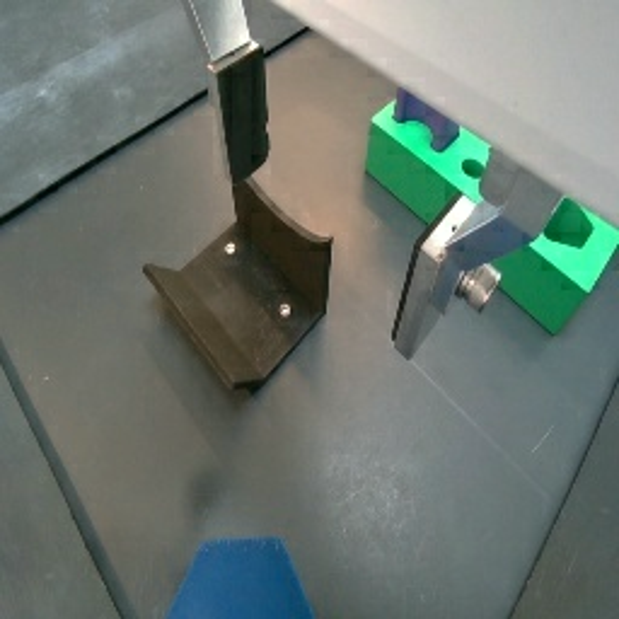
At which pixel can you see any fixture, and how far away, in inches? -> [247, 296], 13.5 inches
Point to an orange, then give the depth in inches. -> The camera can't see the orange from here.
